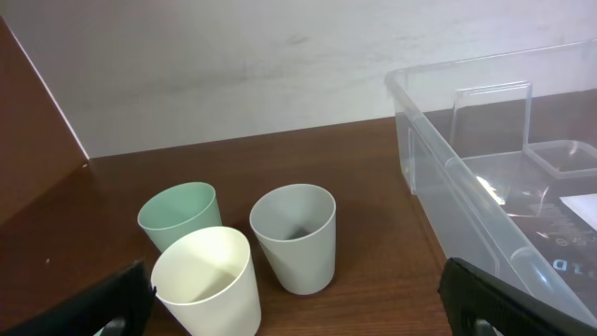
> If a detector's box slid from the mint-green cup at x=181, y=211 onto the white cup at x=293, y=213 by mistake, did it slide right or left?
right
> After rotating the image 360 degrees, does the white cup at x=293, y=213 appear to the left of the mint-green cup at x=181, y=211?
no
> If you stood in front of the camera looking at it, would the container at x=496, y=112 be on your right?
no
